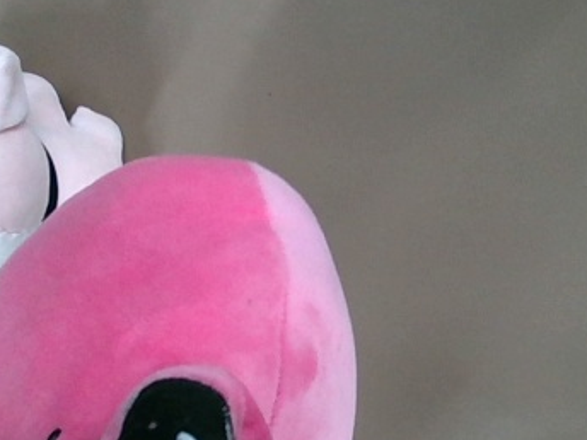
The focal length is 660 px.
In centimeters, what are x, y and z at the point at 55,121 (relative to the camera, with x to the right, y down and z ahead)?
(-15.7, -6.5, 43.1)

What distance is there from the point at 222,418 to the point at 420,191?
1.317 feet

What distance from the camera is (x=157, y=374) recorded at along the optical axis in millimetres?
149

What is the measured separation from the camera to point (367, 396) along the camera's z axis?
1.871ft

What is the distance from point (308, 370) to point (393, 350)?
406 mm

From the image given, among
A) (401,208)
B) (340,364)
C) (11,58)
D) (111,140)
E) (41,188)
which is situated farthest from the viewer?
(401,208)

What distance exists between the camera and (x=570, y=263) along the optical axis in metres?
0.55

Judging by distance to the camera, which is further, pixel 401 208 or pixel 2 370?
pixel 401 208

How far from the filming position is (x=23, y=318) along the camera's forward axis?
6.84 inches

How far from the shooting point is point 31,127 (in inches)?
15.89

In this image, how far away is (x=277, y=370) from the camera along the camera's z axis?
0.531 feet

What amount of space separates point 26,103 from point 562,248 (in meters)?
0.41

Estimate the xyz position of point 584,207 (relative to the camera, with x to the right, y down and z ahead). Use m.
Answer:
(0.229, -0.010, 0.531)

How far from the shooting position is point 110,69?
47.0 cm

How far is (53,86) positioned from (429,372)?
1.249 feet

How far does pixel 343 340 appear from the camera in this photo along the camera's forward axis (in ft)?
0.60

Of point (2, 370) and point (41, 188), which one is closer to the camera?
point (2, 370)

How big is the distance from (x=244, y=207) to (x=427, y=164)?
34.4 centimetres

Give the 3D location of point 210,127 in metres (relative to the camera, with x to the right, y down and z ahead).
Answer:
(-0.061, -0.068, 0.489)

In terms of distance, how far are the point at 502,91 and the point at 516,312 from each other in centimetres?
18.5

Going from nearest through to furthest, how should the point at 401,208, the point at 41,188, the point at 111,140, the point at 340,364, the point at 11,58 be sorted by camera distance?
the point at 340,364
the point at 11,58
the point at 41,188
the point at 111,140
the point at 401,208

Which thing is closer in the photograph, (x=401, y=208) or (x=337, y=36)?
(x=337, y=36)

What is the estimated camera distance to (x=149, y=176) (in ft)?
0.65
